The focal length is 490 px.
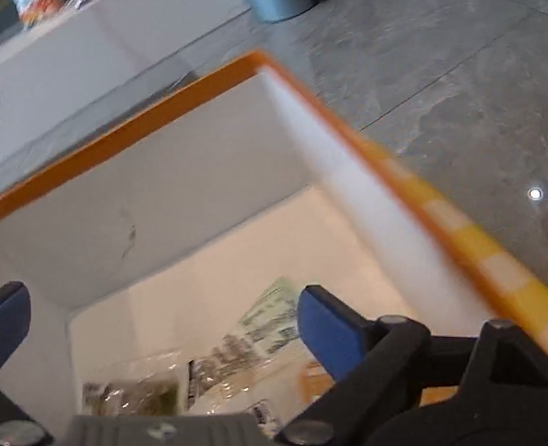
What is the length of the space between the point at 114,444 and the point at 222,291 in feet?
0.865

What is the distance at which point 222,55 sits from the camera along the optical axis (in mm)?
1433

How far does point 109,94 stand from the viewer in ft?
5.046

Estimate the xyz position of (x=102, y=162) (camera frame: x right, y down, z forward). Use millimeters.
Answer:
(-101, -35, 279)

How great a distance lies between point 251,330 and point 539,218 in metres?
0.638

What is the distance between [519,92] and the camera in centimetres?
89.9

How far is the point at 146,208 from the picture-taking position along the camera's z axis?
309 millimetres

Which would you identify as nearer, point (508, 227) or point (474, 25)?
point (508, 227)

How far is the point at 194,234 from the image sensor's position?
0.337m

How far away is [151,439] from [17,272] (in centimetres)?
28.5

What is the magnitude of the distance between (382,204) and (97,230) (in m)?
0.188

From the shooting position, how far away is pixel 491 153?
836mm

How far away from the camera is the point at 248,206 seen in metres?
0.341

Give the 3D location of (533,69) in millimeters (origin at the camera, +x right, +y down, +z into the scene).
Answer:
(572, -302, 923)

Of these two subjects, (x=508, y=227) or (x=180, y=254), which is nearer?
(x=180, y=254)

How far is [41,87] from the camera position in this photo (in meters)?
1.429

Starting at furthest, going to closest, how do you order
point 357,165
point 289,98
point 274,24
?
1. point 274,24
2. point 289,98
3. point 357,165

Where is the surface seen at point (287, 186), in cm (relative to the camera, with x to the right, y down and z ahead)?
(0.9, -2.5, 34.3)

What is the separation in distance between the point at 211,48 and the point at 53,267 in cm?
130.9

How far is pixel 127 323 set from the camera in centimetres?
32.1

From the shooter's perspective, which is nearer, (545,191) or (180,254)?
(180,254)

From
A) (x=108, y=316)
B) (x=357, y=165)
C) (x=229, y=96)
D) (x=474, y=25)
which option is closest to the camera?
(x=357, y=165)

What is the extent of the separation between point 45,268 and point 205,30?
55.86 inches
